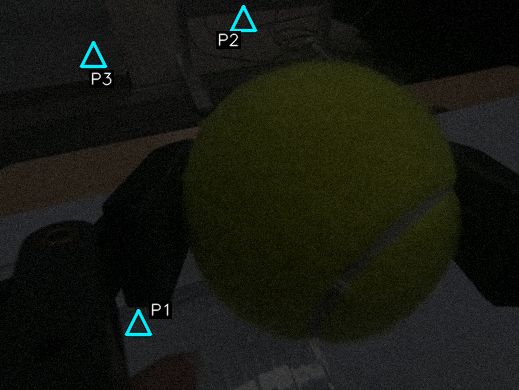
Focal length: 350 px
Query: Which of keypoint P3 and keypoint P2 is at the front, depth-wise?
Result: Keypoint P3
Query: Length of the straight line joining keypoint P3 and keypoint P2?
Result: Around 111.5cm
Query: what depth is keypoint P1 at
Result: Around 25.2cm
